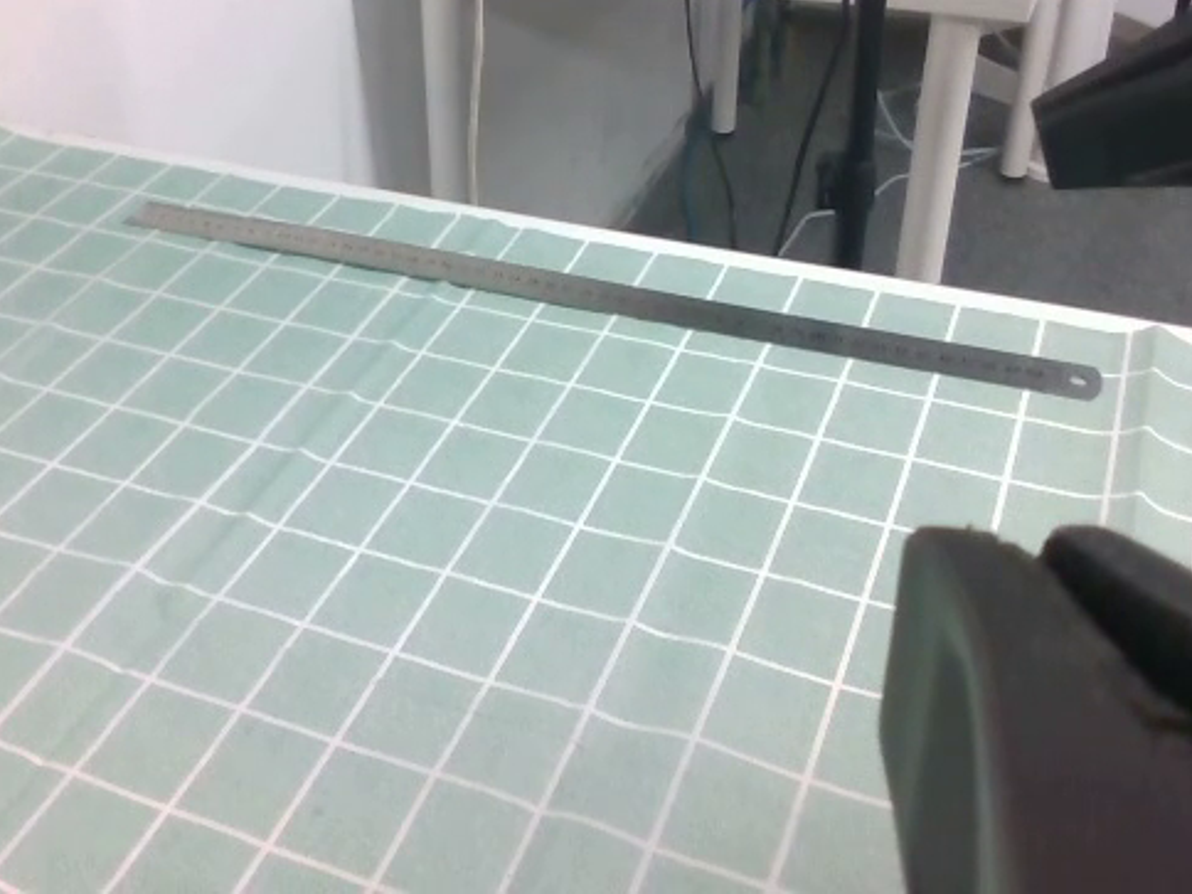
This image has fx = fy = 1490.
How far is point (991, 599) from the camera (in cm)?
9.7
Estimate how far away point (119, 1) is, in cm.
111.1
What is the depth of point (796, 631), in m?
0.57
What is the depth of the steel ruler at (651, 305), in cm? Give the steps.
Actual size ≈ 52.5 cm
Edges: (135, 212), (1099, 386)
Apparent size = sqrt((1099 - 135)^2 + (386 - 212)^2) = 980 px
Distance = focal length * actual size / apparent size = 1490 * 52.5 / 980 = 79.8 cm
